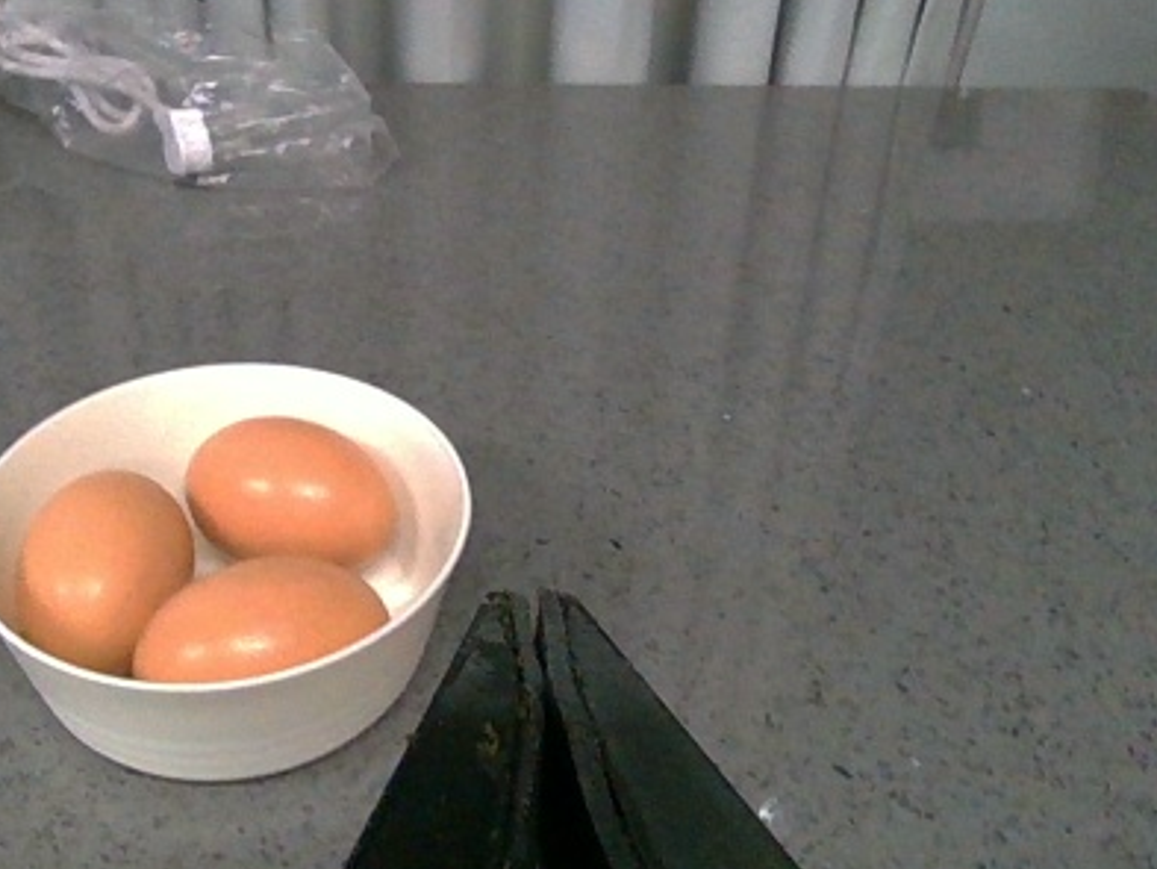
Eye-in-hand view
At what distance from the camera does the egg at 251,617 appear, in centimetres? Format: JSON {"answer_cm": 25}
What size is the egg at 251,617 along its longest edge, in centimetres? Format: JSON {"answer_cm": 5}
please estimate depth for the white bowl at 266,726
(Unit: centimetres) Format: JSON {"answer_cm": 24}
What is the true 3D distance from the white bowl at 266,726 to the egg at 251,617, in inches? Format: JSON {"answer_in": 1}
